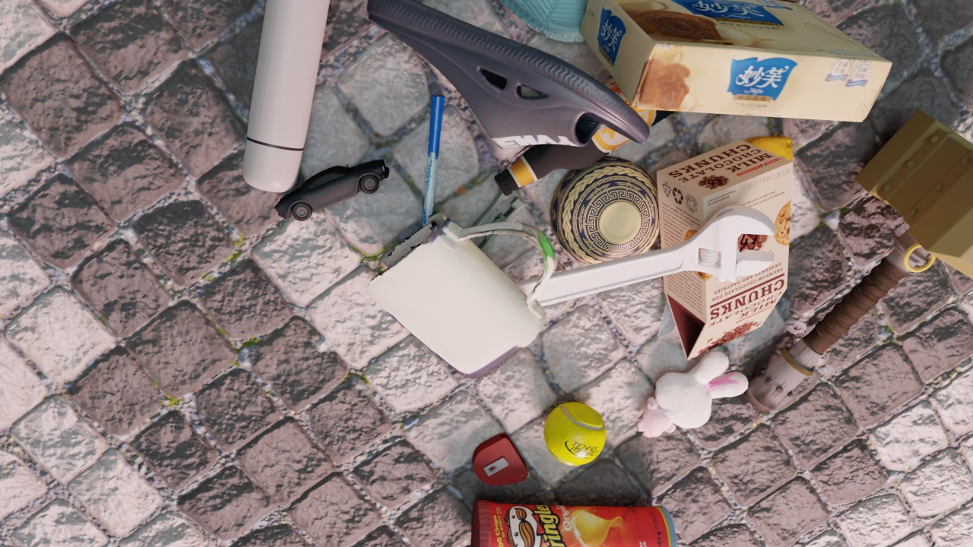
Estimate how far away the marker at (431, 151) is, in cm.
68.3
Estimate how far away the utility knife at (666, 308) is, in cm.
72.3
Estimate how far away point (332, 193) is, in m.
0.646
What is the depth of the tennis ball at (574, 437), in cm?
74.4
